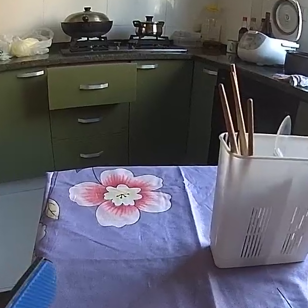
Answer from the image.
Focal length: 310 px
As far as I can tell, the surface at (253, 87) is 4.3 ft from the camera.
The camera sees the white slotted utensil holder near (272, 206) at a depth of 1.0 ft.
Seen from the camera, the surface at (224, 39) lies at a depth of 7.3 ft.
The surface at (84, 158) sits 6.0 ft from the camera.
The z-distance from the camera to the surface at (61, 239) is 1.3 ft.
Depth-wise, of the surface at (124, 48) and the surface at (179, 151), the nearer is the surface at (124, 48).
The surface at (139, 149) is at a depth of 6.3 ft.
